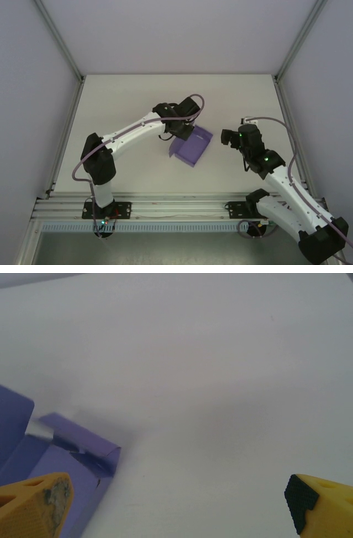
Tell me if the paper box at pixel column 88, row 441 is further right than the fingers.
No
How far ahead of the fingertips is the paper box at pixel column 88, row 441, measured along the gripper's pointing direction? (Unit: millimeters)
153 millimetres
